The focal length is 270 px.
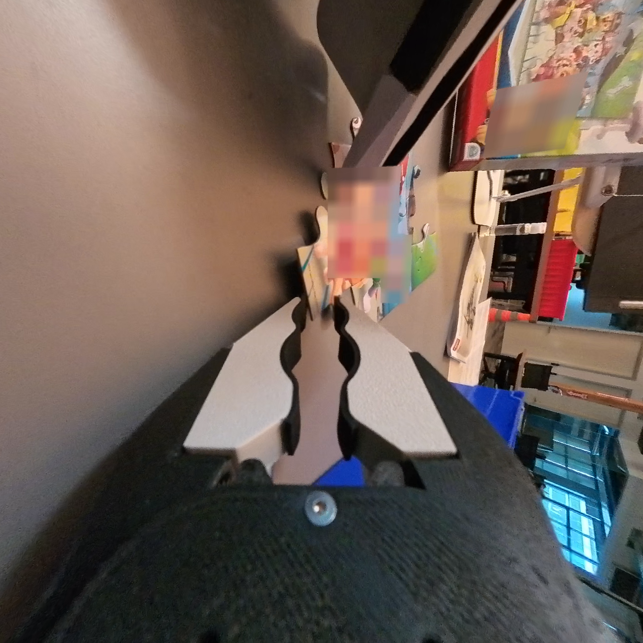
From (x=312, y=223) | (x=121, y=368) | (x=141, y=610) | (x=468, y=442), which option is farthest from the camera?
(x=312, y=223)

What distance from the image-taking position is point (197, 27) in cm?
9.6

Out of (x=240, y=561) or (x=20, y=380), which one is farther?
(x=20, y=380)

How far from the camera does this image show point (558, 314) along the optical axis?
1429 mm

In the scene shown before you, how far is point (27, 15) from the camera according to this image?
2.65 inches

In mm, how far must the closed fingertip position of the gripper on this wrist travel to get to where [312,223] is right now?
43

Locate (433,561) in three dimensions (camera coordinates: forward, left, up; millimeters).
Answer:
(44, -18, -39)

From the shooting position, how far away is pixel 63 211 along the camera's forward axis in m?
0.08

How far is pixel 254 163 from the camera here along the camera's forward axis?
0.398 feet

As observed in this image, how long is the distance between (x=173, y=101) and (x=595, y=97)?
1.209ft

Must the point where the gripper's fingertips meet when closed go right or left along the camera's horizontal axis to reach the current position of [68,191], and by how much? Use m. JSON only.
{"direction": "left", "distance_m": 0.073}

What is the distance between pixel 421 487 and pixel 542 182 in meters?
1.94

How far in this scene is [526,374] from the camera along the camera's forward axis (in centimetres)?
436.0

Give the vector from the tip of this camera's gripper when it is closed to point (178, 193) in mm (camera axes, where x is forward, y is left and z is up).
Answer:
(-53, 53, 33)

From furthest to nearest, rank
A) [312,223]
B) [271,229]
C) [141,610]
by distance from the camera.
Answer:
[312,223] → [271,229] → [141,610]

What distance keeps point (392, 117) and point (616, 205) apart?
374 millimetres

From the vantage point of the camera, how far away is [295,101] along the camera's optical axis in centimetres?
13.3

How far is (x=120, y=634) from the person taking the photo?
0.04 m

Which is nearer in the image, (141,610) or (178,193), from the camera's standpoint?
(141,610)

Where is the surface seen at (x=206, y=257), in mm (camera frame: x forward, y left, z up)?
(111, 47, 26)

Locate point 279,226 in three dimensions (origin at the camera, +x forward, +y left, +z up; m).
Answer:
(0.137, 0.022, 0.048)

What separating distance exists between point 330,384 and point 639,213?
411 mm

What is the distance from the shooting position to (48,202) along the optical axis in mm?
75

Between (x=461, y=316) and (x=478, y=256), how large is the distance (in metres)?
0.12

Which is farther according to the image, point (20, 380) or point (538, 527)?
point (20, 380)

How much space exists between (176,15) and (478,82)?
0.29m

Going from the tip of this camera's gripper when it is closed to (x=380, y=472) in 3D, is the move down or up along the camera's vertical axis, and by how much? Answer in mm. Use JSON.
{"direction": "down", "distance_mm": 47}
